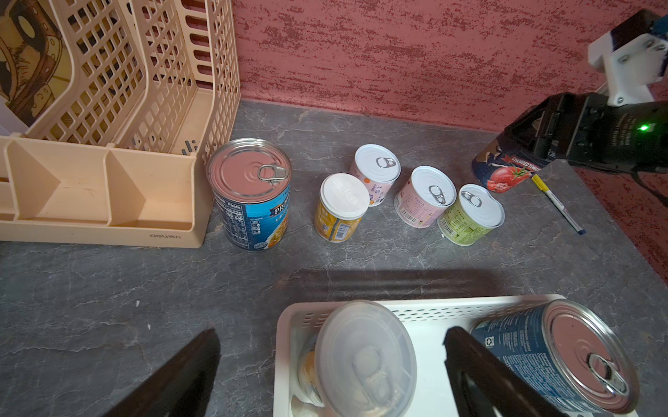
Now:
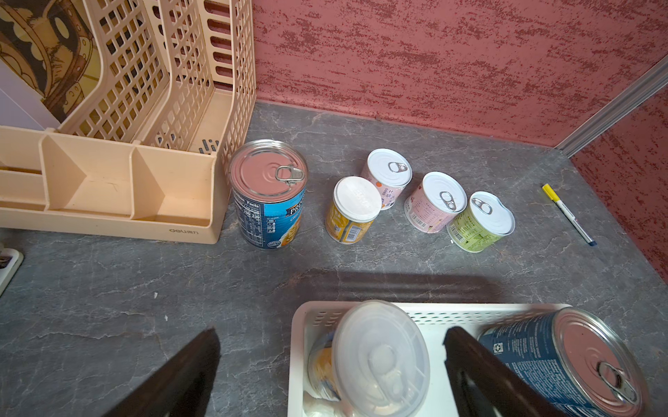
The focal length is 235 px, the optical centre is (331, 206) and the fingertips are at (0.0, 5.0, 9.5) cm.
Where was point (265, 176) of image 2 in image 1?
[247, 176]
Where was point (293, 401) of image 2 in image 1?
[279, 407]
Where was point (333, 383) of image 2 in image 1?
[317, 389]
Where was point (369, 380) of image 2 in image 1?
[353, 384]
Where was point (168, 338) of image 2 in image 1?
[152, 347]
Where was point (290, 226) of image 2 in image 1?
[276, 226]
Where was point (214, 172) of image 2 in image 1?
[194, 174]
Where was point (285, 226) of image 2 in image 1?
[270, 226]
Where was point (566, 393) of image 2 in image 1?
[555, 386]
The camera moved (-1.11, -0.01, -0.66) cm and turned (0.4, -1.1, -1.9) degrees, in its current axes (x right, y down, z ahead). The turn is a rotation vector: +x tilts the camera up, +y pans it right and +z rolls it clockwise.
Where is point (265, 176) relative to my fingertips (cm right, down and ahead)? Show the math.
In image 1: (247, 176)
Lens distortion: small
Without the rotation = (247, 176) rotated by (-0.4, 1.1, 1.9) degrees = (253, 175)
Parallax in x = 253 - 265 = -12 px
Pixels from centre = 253 - 331 = -78 px
Depth = (focal length × move right - pixels from centre × move ahead) / parallax = (235 × (-1.11) - (-78) × (-0.66)) / (-12) = (-260.85 - 51.48) / (-12) = -312.33 / (-12) = 26.0 cm
Right of the camera ≈ -7.3 cm
Down from the camera ≈ -3.1 cm
Offset = (right, down, depth) - fingertips = (-7.3, -3.1, 26.0) - (0.0, 5.0, 9.5) = (-7.3, -8.1, 16.5) cm
Between the fingers? no
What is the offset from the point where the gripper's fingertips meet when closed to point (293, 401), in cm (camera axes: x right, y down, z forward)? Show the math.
In image 1: (279, 407)
Lens distortion: small
Without the rotation = (279, 407) rotated by (-0.4, 1.1, 1.9) degrees = (277, 407)
Parallax in x = 277 - 293 = -16 px
Pixels from centre = 277 - 331 = -54 px
Depth = (focal length × move right - pixels from centre × move ahead) / parallax = (235 × (-1.11) - (-54) × (-0.66)) / (-16) = (-260.85 - 35.64) / (-16) = -296.49 / (-16) = 18.5 cm
Right of the camera ≈ -3.0 cm
Down from the camera ≈ 14.4 cm
Offset = (right, down, depth) - fingertips = (-3.0, 14.4, 18.5) - (0.0, 5.0, 9.5) = (-3.0, 9.4, 9.0) cm
Between the fingers? no
